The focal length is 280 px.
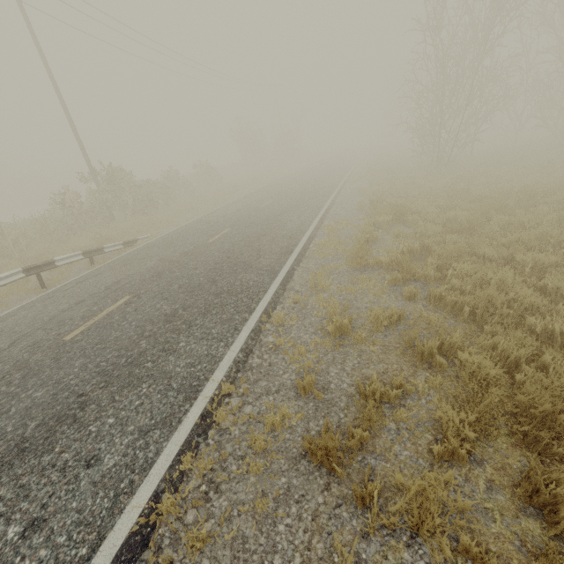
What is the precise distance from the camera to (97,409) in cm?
395

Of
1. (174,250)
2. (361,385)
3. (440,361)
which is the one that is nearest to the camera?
(361,385)

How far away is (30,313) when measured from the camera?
725cm

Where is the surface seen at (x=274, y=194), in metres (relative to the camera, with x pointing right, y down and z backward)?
(-0.50, -5.87, -18.89)

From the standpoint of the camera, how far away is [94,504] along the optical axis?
286cm

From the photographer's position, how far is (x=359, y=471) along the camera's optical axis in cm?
296

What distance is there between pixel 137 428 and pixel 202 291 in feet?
12.1

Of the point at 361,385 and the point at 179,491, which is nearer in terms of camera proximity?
the point at 179,491

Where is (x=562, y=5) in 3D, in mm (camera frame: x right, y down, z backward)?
(16920, -16655, -17000)

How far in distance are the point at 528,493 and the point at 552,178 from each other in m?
14.9

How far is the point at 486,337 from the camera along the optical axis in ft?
14.6

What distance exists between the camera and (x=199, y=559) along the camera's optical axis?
2.50 meters

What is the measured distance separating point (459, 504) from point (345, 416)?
4.88 ft

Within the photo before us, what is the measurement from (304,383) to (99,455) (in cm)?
261

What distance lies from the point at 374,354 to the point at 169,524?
131 inches

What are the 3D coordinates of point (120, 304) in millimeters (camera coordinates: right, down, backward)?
(-3900, 542, -6801)

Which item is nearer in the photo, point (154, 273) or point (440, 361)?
point (440, 361)

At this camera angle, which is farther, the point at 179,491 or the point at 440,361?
the point at 440,361

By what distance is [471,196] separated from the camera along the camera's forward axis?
10945mm

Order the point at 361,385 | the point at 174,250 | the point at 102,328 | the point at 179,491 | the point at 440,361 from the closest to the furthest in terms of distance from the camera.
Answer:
1. the point at 179,491
2. the point at 361,385
3. the point at 440,361
4. the point at 102,328
5. the point at 174,250

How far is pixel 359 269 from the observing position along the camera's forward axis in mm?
7359

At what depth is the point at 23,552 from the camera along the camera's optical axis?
256 cm
